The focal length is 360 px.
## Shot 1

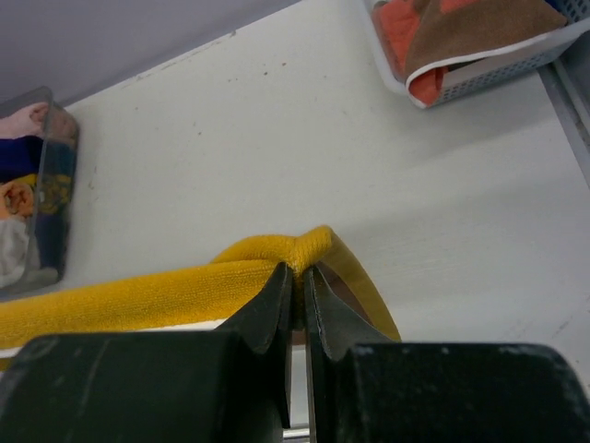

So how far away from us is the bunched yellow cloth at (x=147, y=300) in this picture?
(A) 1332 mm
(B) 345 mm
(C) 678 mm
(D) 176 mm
D
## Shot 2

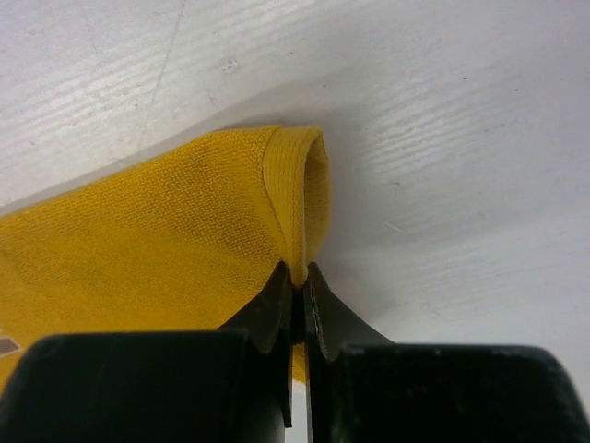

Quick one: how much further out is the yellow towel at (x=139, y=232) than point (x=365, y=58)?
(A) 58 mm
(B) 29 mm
B
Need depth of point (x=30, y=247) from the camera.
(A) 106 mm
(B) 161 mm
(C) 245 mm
B
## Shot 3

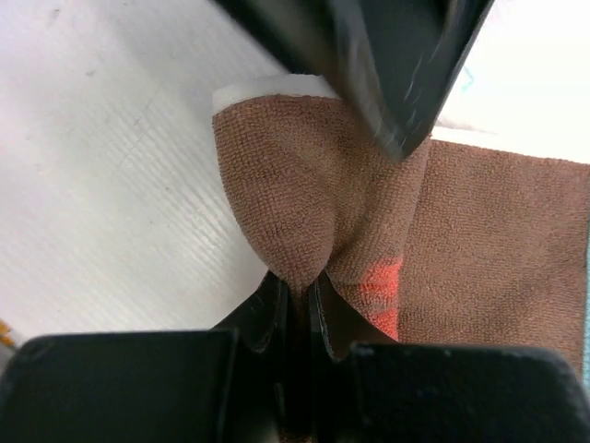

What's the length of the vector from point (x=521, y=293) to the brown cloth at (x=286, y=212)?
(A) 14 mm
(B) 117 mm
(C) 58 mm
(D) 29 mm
B
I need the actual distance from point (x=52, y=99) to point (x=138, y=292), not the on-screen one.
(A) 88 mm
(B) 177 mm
A
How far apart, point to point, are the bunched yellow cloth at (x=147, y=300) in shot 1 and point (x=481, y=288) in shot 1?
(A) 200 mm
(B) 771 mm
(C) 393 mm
C
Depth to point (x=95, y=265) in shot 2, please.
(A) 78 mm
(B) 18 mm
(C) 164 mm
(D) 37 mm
C
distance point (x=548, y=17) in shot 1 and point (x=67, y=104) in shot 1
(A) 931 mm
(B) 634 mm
A
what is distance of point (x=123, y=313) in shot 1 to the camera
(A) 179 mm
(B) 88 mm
A
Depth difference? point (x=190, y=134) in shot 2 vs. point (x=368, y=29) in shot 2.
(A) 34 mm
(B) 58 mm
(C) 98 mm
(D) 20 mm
D
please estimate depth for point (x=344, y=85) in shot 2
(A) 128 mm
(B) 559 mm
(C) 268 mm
A
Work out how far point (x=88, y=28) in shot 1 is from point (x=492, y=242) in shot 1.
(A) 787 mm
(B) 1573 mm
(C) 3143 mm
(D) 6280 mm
A
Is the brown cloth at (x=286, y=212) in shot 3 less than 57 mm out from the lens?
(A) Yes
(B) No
B
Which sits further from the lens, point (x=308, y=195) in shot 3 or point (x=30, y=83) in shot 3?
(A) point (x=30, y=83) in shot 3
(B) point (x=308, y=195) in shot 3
A
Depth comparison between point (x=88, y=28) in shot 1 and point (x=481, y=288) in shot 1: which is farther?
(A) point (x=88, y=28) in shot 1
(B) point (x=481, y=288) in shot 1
A
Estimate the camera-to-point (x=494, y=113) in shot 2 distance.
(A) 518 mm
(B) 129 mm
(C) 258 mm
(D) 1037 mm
B
